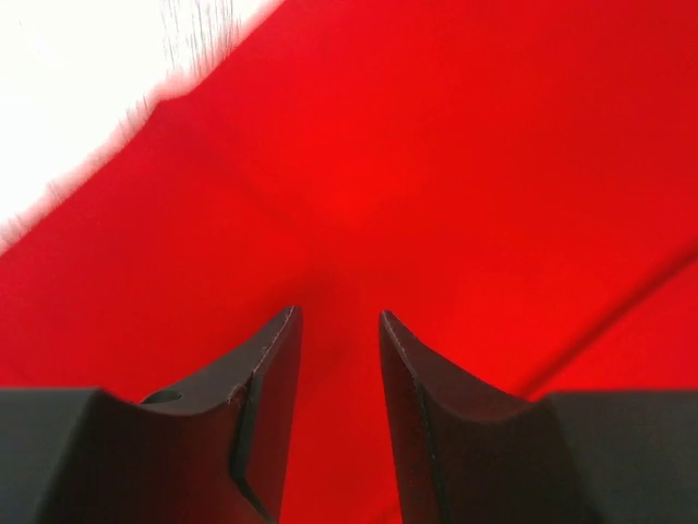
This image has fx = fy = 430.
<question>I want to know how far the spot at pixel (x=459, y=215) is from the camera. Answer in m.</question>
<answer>About 0.203 meters.</answer>
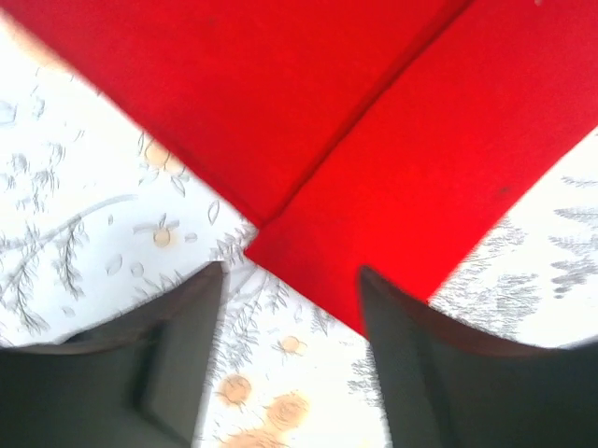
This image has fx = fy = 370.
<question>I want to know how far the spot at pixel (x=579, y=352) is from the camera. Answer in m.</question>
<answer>About 0.037 meters.</answer>
